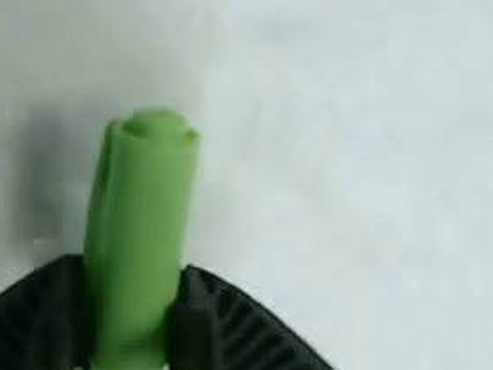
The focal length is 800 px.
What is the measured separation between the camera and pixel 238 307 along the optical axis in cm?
12.0

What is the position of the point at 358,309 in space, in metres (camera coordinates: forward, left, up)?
(0.139, -0.019, -0.021)

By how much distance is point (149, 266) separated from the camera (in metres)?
0.117

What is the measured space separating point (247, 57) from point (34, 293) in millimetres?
49

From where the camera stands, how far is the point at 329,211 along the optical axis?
133 mm

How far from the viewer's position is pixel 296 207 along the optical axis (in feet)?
0.432

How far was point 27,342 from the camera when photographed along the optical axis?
10.9 centimetres

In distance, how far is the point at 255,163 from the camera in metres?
0.129

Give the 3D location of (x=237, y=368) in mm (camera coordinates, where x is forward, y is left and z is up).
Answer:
(108, 1, -25)

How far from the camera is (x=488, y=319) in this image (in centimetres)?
14.4

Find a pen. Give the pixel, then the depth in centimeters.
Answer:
(139, 225), 11.5 centimeters

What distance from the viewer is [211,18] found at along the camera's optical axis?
12.1 centimetres

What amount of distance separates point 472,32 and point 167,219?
0.056 meters
